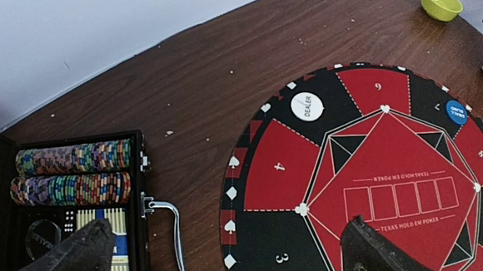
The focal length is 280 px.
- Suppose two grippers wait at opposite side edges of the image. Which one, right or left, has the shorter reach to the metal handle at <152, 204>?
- Left
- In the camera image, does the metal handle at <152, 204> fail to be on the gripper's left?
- No
